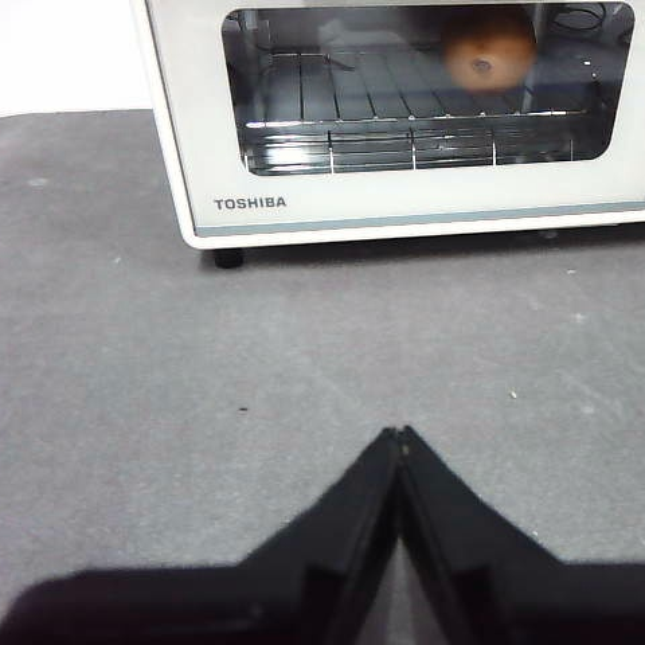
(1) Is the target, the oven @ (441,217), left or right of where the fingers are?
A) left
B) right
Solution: B
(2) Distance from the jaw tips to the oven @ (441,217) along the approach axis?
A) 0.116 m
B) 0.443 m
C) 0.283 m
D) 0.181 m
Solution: C
